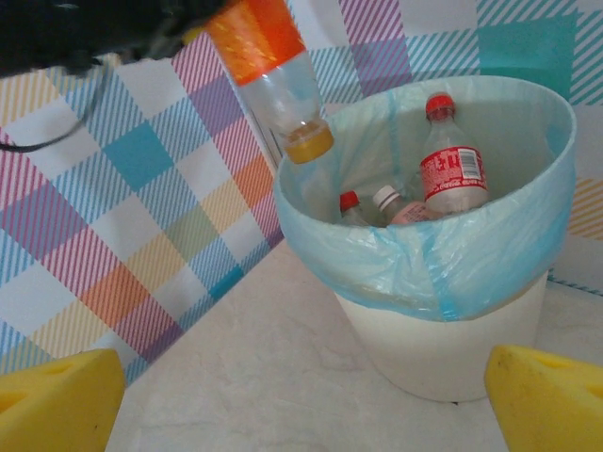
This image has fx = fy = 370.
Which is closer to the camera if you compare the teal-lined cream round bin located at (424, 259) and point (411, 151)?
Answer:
The teal-lined cream round bin located at (424, 259)
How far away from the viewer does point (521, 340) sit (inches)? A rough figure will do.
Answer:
About 15 in
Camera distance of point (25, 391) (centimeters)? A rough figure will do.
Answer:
About 7 cm
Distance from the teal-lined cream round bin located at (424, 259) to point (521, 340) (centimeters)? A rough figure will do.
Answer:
About 20 cm
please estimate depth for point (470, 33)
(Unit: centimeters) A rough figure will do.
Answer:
About 40 cm
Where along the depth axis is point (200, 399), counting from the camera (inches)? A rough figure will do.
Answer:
About 22 in
